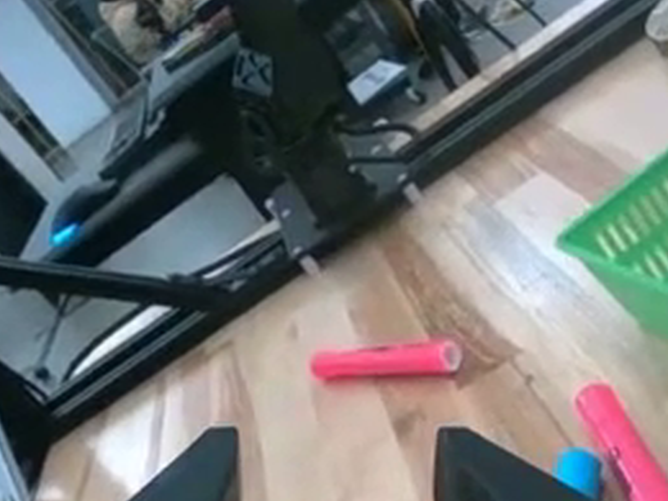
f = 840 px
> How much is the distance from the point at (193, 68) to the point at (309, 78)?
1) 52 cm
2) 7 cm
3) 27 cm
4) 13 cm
1)
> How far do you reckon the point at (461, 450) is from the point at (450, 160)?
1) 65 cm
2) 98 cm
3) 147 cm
1)
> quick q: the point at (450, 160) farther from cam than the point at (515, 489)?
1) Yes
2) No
1)
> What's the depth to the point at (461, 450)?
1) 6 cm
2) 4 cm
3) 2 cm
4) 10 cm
4)
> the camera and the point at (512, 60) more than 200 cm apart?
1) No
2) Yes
1)
